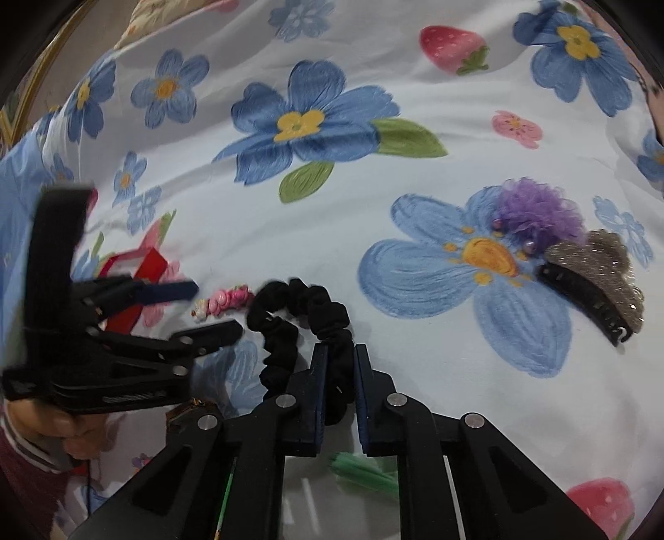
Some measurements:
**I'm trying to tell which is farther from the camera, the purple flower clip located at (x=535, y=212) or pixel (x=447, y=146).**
Pixel (x=447, y=146) is more distant.

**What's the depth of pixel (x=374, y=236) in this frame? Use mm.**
Looks like 184 mm.

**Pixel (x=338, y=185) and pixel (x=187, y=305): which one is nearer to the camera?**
The closer one is pixel (x=187, y=305).

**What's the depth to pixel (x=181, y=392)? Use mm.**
Roughly 100 mm from the viewpoint.

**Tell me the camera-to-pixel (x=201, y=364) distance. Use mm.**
Looks like 158 mm.

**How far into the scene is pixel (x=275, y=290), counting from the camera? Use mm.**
Approximately 146 mm.

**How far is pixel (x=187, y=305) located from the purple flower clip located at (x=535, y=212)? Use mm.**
About 287 mm.

